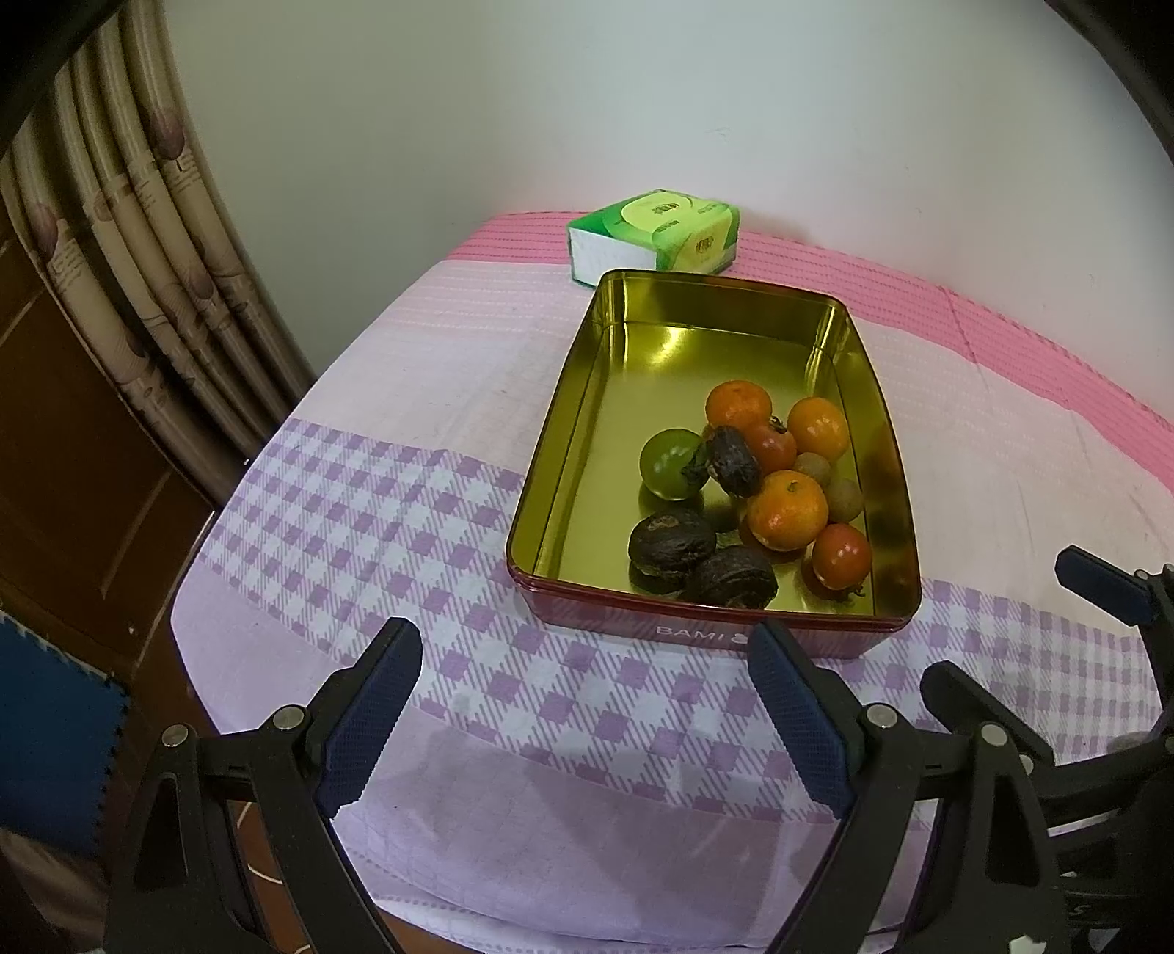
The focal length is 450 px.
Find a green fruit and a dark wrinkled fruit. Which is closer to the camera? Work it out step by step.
Green fruit: pixel (666, 455), depth: about 21.9 cm
Dark wrinkled fruit: pixel (735, 577), depth: about 17.3 cm
Comparison: 17.3 < 21.9
Answer: dark wrinkled fruit
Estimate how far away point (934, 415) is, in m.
0.26
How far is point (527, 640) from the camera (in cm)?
20.5
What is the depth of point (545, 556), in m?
0.22
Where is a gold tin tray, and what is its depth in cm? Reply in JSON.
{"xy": [658, 339], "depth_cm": 31.6}
